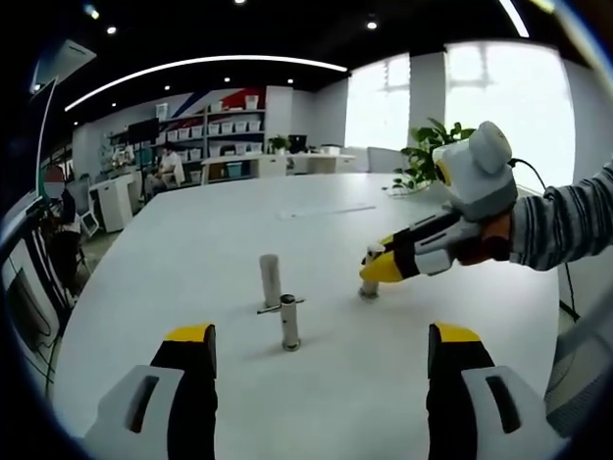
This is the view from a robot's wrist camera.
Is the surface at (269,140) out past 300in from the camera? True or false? False.
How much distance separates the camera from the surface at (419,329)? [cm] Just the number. 18.8
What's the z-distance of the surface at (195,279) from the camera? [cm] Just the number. 26.7
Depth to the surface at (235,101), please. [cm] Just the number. 458.9
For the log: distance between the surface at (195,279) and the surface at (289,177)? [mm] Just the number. 855
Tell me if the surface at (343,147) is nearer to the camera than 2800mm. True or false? False.
